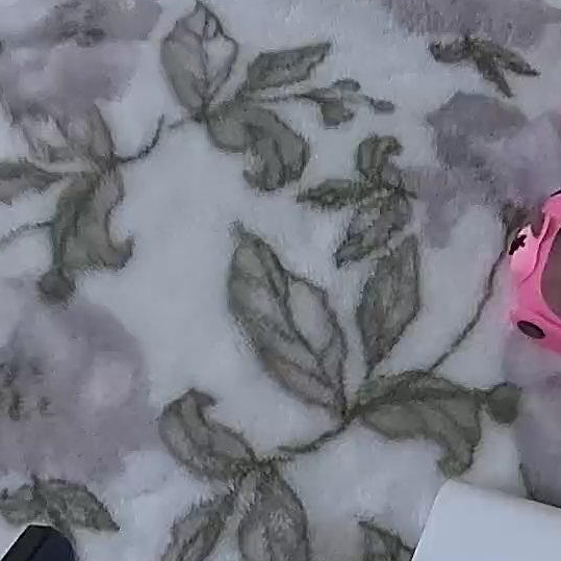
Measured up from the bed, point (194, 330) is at 0 centimetres.
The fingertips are 3 centimetres off the bed.
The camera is 17 centimetres above the bed.
